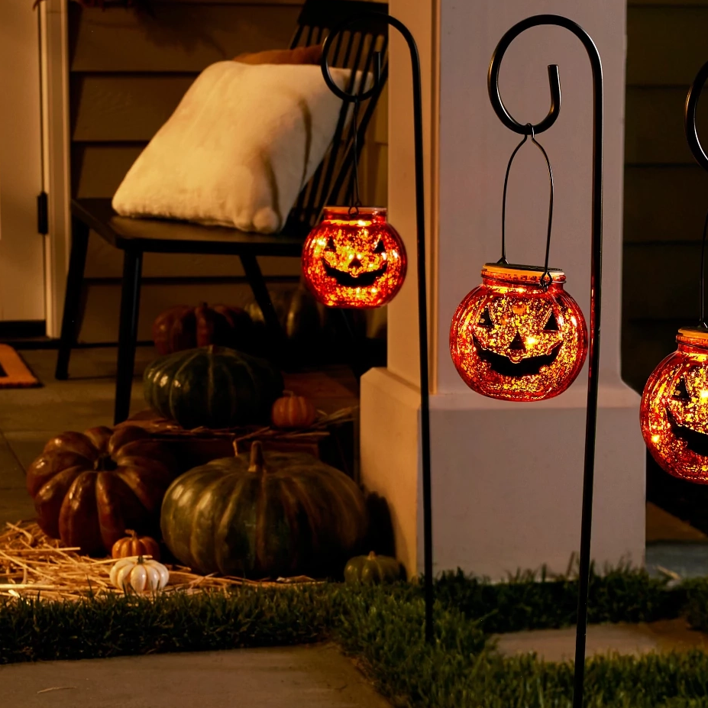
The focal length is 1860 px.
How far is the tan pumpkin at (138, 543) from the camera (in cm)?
359.2
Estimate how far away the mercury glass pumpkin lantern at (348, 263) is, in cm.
314.5
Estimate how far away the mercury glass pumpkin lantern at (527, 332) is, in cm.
260.9
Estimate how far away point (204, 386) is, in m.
3.969
